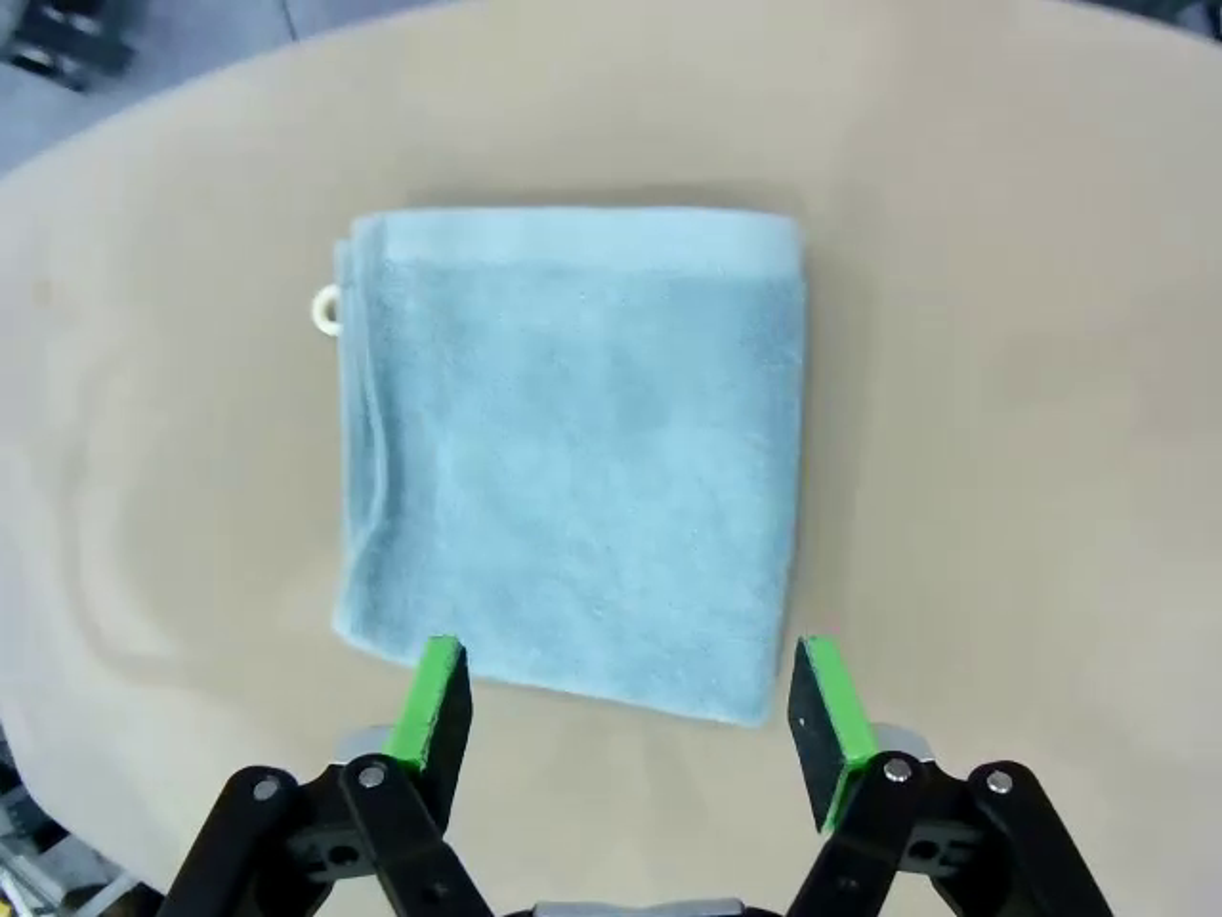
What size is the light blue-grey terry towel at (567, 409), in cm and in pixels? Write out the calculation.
Physical span ~ 18.9 cm
Edges: (559, 690), (573, 209)
Apparent span = sqrt((573 - 559)**2 + (690 - 209)**2) = 481 px
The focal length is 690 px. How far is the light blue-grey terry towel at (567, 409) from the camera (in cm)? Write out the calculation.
Distance = focal length * physical span / apparent span = 690 * 18.9 / 481 = 27.1 cm
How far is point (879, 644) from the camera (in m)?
0.247
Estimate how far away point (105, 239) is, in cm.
31.0
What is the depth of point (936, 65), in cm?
20.2
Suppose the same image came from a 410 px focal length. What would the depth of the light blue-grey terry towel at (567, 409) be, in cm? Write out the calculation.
Distance = focal length * physical span / apparent span = 410 * 18.9 / 481 = 16.1 cm
